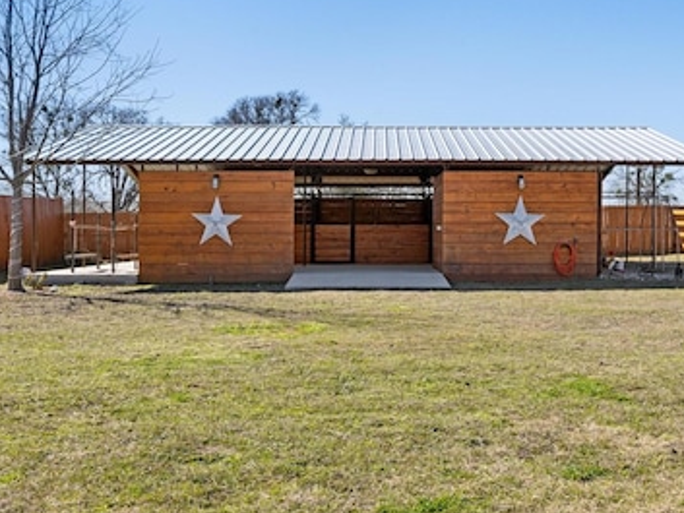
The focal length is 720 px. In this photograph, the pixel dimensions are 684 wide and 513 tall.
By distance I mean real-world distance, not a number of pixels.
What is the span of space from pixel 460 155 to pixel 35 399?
10.4m

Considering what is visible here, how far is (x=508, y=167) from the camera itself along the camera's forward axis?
14267mm

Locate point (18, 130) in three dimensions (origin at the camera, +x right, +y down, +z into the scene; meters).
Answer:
(-5.68, -2.26, 13.58)

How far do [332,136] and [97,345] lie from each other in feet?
33.2

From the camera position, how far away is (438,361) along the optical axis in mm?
6033

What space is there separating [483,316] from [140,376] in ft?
14.6

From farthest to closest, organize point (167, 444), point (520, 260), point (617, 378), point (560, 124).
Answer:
point (560, 124) → point (520, 260) → point (617, 378) → point (167, 444)

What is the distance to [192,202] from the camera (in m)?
14.1

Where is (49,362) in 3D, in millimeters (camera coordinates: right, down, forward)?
(-2387, 872, 6373)

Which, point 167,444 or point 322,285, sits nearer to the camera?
point 167,444

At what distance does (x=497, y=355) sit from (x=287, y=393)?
2.10 meters

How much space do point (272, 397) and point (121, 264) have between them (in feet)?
48.3

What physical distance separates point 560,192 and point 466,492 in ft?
37.2

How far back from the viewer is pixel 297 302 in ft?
34.6

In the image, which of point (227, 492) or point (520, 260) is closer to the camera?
point (227, 492)

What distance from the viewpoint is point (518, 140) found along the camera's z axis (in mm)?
15718

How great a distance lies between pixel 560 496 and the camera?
3109 mm

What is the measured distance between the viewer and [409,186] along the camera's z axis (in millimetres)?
18896

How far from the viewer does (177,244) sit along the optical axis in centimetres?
1411

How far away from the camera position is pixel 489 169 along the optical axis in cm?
1428

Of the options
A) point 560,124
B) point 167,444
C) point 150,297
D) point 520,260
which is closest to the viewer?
point 167,444

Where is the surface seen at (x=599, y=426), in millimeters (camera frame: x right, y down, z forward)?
(1496, 989, 4082)

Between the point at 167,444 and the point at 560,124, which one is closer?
the point at 167,444
